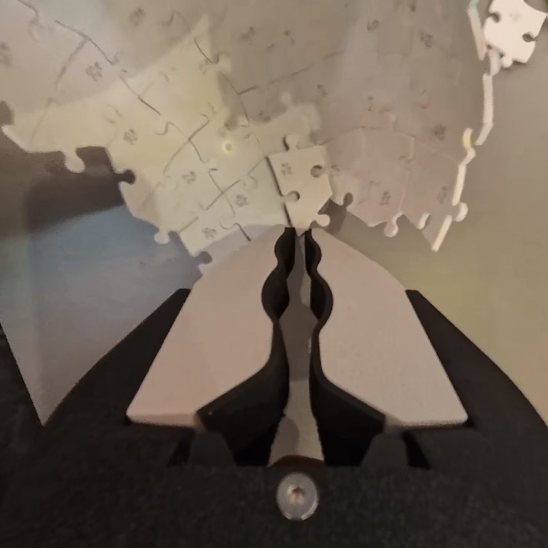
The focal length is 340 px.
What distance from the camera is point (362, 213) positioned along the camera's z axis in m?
0.14

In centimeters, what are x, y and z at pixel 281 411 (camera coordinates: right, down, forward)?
(0.4, 6.2, 15.7)

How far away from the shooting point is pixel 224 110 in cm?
14.1

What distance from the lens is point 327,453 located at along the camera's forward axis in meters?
0.17

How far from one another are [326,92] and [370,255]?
0.07 metres

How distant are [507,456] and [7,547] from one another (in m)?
0.08

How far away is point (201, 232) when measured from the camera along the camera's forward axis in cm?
14.6

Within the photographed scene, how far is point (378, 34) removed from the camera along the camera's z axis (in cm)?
10.6

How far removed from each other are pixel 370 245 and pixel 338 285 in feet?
0.25

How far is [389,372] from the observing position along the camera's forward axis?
7.1 cm

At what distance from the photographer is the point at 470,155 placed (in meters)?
0.09

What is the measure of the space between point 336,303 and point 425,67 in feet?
0.25

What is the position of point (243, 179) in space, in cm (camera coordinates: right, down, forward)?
(-1.2, -4.2, 14.9)

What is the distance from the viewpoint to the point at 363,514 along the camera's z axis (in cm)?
4.8

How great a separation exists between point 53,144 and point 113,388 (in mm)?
81

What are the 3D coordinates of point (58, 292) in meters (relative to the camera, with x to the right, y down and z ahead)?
(-0.097, 0.008, 0.167)

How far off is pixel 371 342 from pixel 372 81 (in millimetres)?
96

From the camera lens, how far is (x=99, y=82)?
0.382 feet
